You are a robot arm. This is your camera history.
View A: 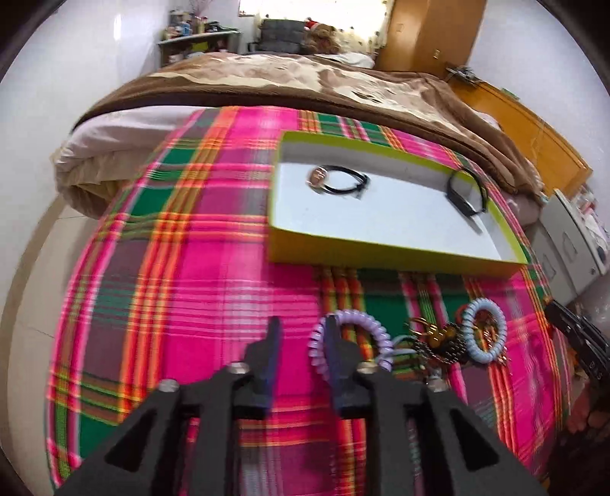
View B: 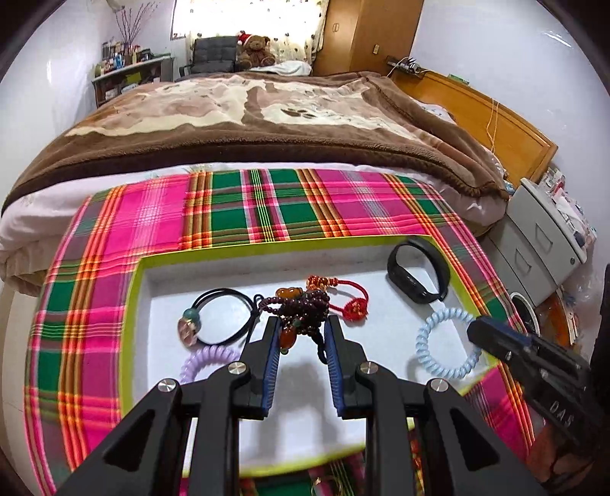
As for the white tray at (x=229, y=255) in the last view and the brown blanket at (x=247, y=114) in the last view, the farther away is the brown blanket.
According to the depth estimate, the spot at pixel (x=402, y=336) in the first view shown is 14.6 centimeters from the camera.
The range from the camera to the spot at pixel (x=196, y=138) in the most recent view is 36.5 centimeters.
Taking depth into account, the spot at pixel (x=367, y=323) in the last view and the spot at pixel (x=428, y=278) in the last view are 9.9 centimeters apart.
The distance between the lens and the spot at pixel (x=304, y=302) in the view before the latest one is 15.1 centimeters.
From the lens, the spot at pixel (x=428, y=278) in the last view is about 22.7 centimeters away.
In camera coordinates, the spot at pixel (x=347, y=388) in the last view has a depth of 7.2 centimeters.
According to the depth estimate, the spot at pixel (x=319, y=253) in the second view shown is 19.8 centimeters from the camera.
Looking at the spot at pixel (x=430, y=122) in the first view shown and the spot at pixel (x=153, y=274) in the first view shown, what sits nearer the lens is the spot at pixel (x=153, y=274) in the first view shown.
